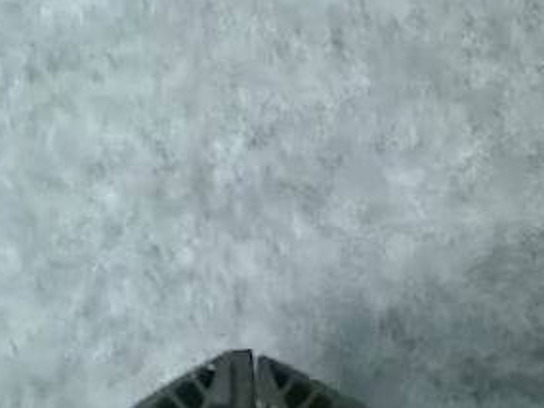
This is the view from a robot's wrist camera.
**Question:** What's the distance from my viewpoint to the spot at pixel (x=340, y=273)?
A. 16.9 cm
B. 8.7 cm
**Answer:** A

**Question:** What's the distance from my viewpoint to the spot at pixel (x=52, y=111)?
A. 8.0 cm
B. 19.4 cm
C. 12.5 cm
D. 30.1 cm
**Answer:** B

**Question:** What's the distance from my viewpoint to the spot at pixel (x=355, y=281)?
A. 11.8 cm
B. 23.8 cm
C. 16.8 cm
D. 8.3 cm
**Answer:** C

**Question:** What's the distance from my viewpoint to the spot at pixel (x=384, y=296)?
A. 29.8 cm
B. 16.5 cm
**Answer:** B

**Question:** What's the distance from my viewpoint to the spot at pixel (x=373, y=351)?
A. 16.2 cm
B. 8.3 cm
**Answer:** A

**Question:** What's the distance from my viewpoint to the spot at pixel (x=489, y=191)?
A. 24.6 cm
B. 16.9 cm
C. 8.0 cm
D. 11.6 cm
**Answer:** B

